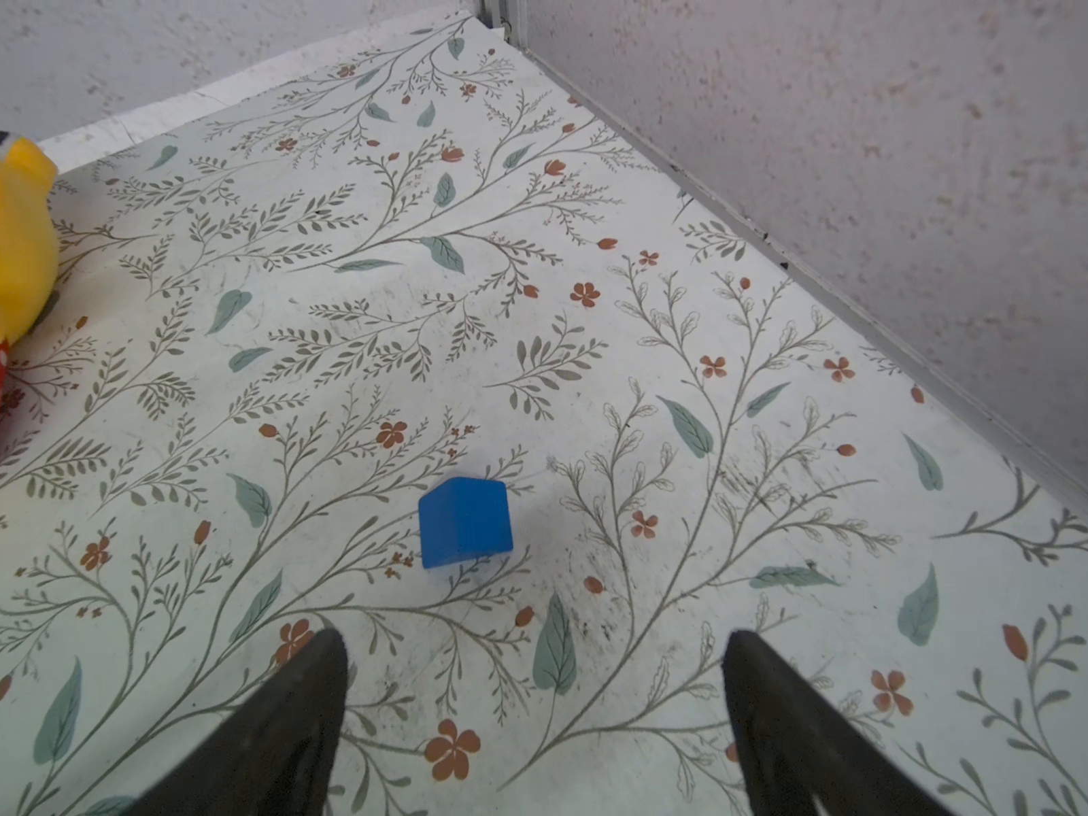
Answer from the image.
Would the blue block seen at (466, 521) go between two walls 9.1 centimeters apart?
yes
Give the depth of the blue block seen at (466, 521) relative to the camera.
approximately 18.8 centimeters
